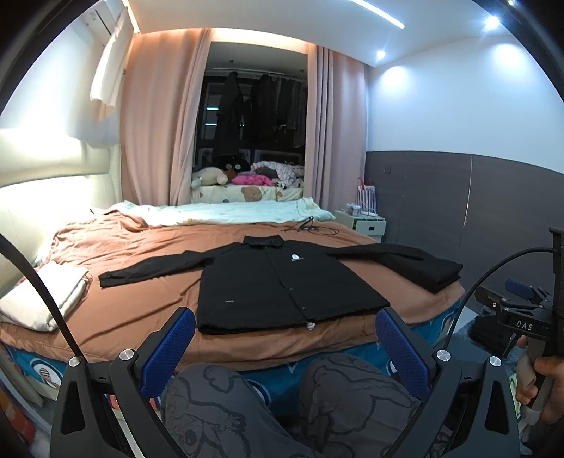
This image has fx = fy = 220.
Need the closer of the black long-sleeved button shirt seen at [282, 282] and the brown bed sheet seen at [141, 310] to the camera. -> Closer: the brown bed sheet
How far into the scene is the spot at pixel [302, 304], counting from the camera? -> Close to 0.50 meters.
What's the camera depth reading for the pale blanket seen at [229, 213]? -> Approximately 1.43 meters.
